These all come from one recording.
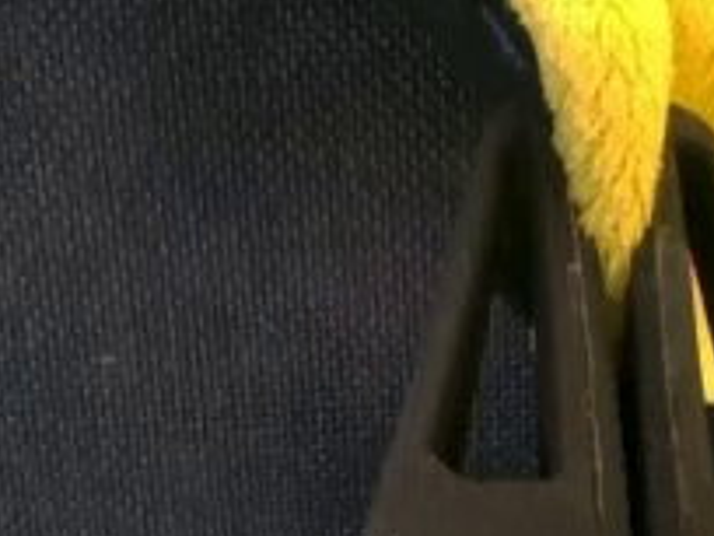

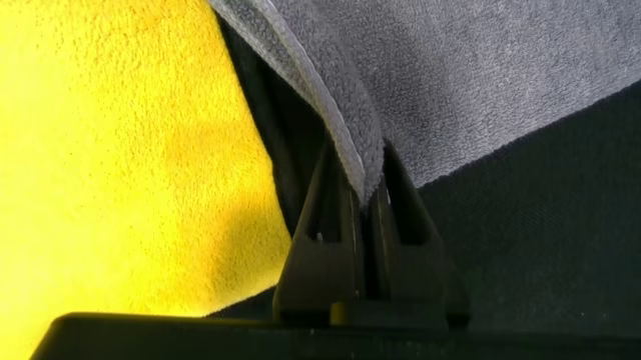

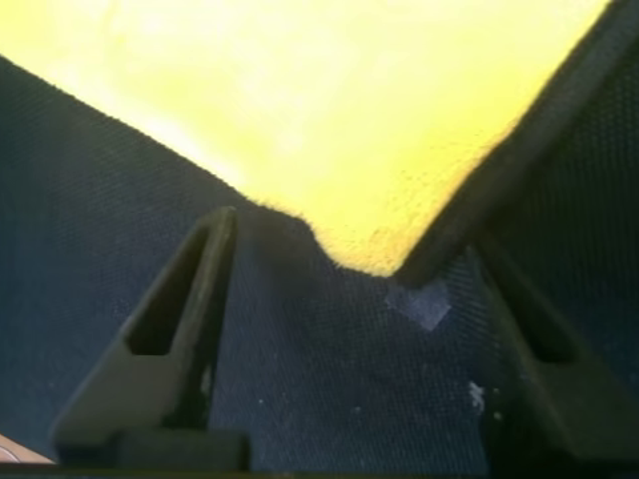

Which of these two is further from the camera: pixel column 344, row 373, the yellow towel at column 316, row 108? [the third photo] Between the yellow towel at column 316, row 108 and pixel column 344, row 373, the one that lies farther from the camera is pixel column 344, row 373.
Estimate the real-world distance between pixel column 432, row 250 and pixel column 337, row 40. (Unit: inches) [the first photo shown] Taking depth into account, pixel column 432, row 250 and pixel column 337, row 40 are 1 in apart.
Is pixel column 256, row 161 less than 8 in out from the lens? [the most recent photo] Yes
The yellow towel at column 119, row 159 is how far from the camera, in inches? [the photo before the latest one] In camera coordinates, the yellow towel at column 119, row 159 has a depth of 4 in.
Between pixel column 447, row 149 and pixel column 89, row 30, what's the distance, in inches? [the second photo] The estimated distance from pixel column 89, row 30 to pixel column 447, row 149 is 5 in.
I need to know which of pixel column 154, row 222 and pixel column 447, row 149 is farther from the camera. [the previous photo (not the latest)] Between pixel column 154, row 222 and pixel column 447, row 149, the object deeper in the scene is pixel column 447, row 149.
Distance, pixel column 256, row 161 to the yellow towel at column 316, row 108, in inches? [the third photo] Between pixel column 256, row 161 and the yellow towel at column 316, row 108, the distance is 1 in.
